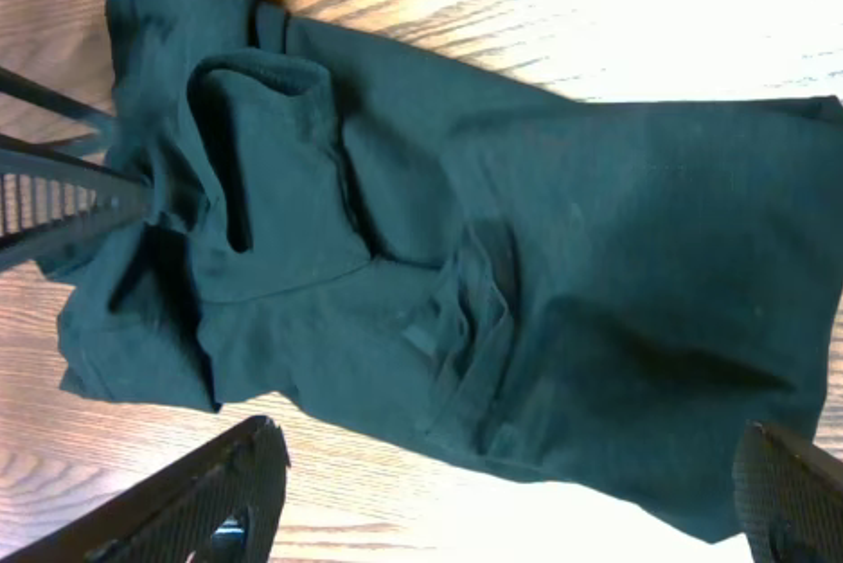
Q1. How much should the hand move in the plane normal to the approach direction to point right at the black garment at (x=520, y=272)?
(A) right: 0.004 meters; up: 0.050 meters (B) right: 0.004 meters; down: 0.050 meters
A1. B

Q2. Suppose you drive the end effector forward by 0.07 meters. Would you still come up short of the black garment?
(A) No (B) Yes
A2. B

